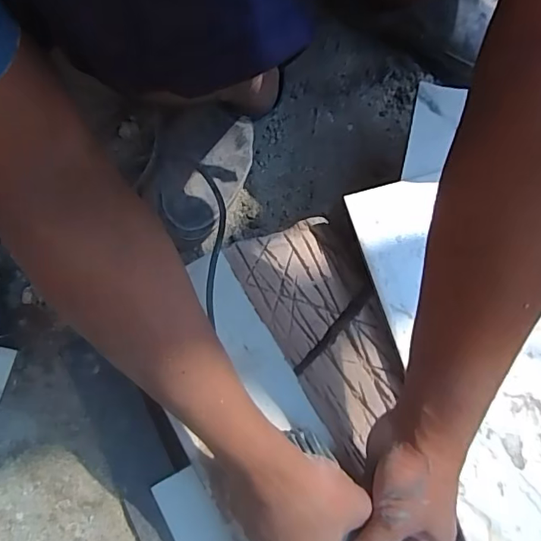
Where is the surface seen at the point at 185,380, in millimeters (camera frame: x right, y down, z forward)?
(-54, 68, 285)

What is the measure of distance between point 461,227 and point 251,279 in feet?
0.748

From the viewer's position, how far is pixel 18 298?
1.683 ft

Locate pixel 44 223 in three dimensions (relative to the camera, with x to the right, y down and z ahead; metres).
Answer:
(-0.126, -0.025, 0.249)

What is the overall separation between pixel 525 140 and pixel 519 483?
0.312m

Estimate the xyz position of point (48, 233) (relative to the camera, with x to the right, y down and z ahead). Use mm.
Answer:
(-125, -20, 250)

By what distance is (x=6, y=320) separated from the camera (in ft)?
1.639

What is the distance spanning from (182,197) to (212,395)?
275 millimetres

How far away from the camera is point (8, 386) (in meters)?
0.458

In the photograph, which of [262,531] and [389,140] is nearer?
[262,531]

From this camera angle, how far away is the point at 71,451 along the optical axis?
45.9cm

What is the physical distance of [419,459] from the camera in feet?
1.074

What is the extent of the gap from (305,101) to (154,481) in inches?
18.71

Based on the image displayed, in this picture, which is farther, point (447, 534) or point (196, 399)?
point (447, 534)

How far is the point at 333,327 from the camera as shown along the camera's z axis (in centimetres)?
46.9

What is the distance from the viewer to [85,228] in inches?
10.34

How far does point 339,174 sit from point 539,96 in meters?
0.358

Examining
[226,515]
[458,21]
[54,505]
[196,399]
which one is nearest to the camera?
[196,399]

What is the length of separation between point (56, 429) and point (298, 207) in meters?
0.366

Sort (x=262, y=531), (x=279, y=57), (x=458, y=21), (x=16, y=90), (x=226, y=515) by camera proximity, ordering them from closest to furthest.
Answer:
1. (x=279, y=57)
2. (x=16, y=90)
3. (x=262, y=531)
4. (x=226, y=515)
5. (x=458, y=21)

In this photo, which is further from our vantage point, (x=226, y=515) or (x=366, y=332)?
(x=366, y=332)

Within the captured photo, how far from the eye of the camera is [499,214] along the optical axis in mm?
267

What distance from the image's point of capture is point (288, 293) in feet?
1.560
